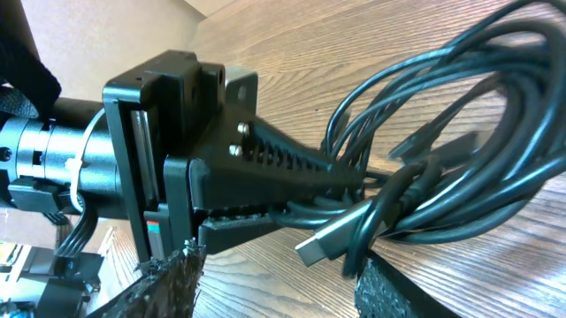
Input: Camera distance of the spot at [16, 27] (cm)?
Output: 11.1
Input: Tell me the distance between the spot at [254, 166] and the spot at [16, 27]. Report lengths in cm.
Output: 10.7
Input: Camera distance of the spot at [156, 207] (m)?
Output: 0.115
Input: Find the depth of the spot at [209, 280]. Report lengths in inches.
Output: 16.8
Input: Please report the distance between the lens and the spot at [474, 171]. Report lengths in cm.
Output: 9.2
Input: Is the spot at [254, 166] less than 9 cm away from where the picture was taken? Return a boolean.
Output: False
